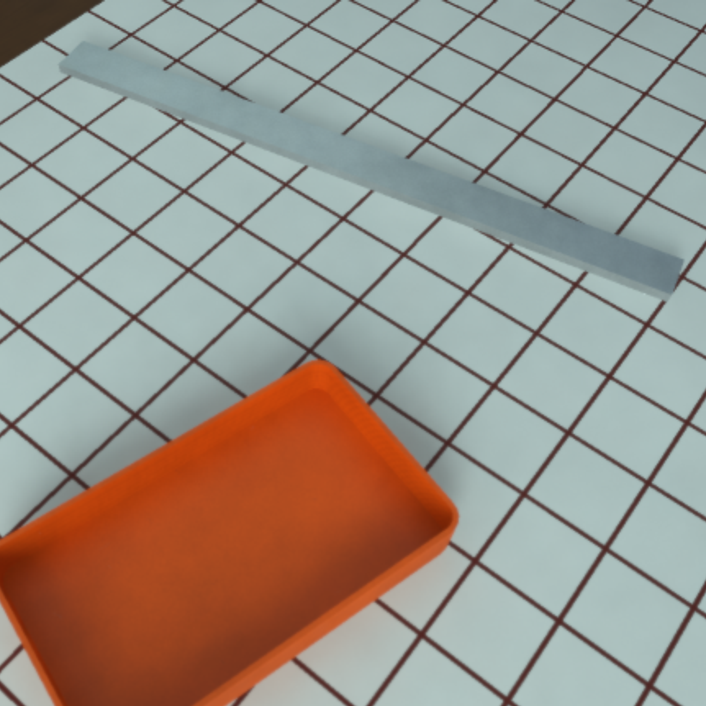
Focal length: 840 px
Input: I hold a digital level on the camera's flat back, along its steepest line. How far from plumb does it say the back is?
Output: 55 degrees
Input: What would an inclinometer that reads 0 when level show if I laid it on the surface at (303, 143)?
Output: 0 degrees
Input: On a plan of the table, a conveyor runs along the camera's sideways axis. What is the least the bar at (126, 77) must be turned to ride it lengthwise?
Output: 25 degrees
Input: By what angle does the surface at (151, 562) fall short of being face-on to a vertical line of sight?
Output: 0 degrees
